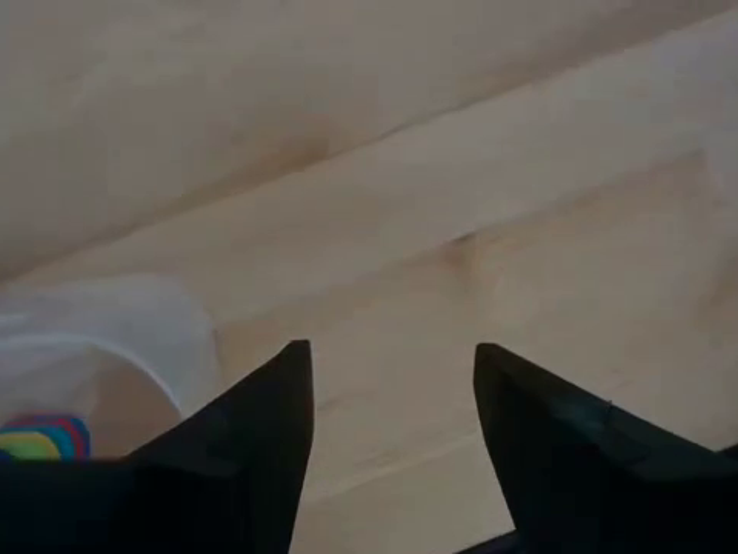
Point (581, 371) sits 24 cm from the camera.
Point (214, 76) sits 18 cm from the camera.
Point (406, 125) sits 19 cm from the camera.
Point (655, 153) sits 21 cm from the camera.
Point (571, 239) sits 22 cm from the camera.
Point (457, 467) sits 24 cm from the camera.
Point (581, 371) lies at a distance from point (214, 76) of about 20 cm.
